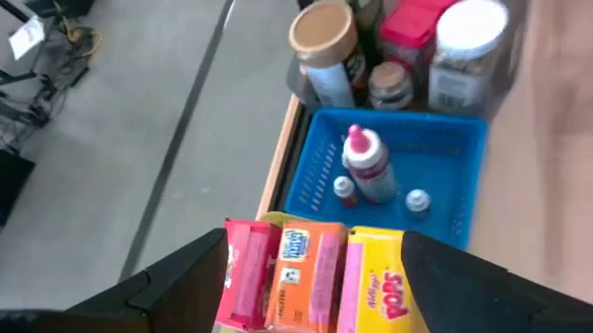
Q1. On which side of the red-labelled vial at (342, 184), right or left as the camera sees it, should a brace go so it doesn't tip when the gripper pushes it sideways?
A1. right

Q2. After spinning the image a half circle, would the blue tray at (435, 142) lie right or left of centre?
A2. left

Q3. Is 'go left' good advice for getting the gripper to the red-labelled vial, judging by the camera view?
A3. no

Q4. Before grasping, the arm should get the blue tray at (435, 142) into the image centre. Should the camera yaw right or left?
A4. right

